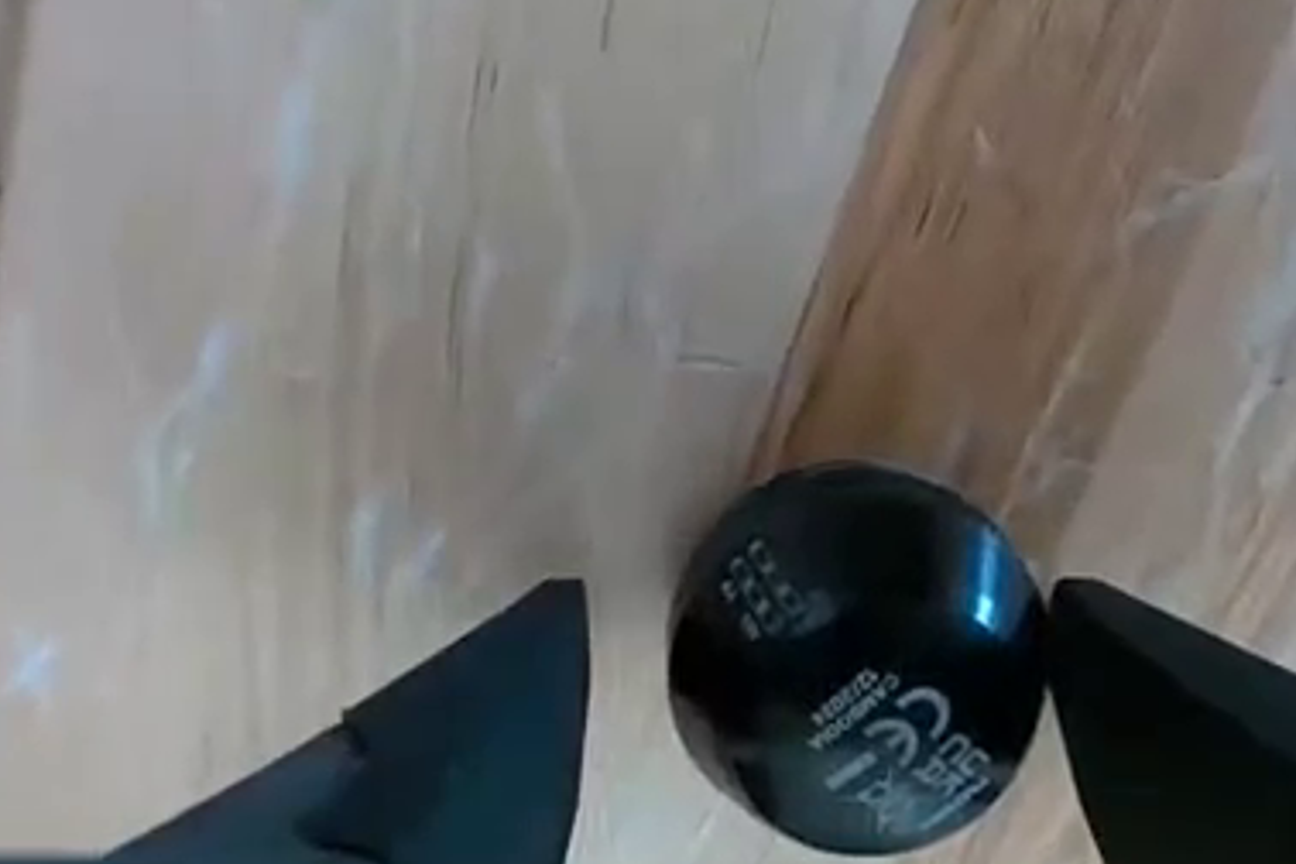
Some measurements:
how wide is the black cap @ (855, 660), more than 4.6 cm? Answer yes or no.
No.
